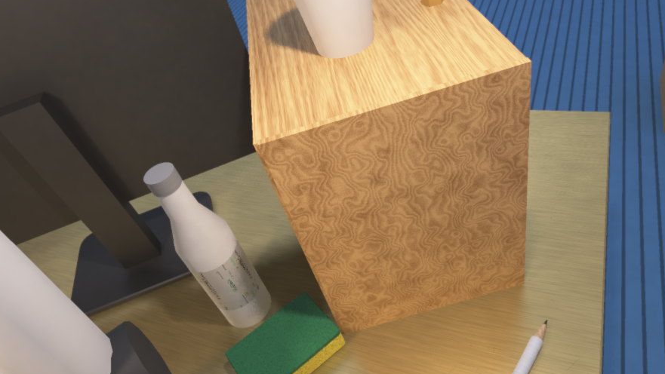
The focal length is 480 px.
1. Figure out the depth difference between the monitor @ (112, 125) and the closer bottle @ (210, 250)
Around 0.094 metres.
2. Figure out the depth difference between point (279, 207) and the closer point (33, 64)
Around 0.203 metres.
3. Figure out the depth difference between point (586, 317) and the closer point (111, 337)
Around 0.096 metres.
